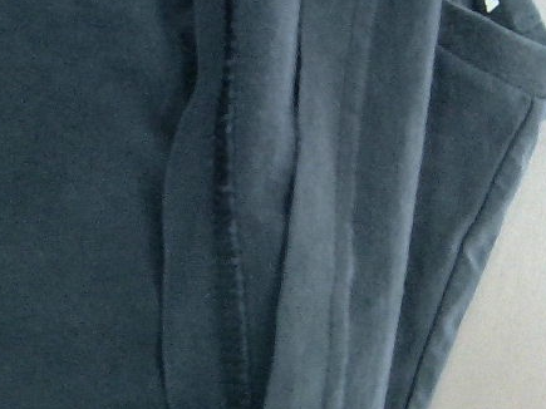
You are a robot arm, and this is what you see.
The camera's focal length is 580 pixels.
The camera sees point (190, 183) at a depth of 13cm.
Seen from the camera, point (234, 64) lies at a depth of 13cm.
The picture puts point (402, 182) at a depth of 15cm.
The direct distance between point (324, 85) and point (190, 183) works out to 4cm.
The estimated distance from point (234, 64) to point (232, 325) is 6cm.
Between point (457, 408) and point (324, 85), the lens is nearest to point (324, 85).
